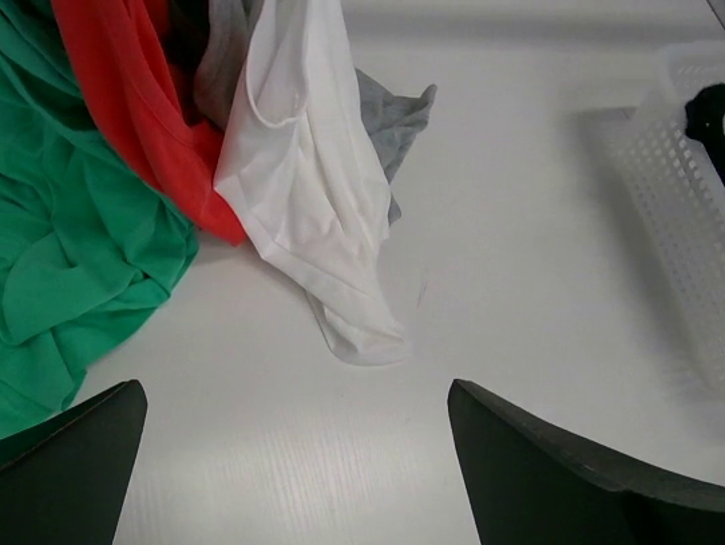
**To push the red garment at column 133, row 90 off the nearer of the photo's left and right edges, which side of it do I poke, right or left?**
right

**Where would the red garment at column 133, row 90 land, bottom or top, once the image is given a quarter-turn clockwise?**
top

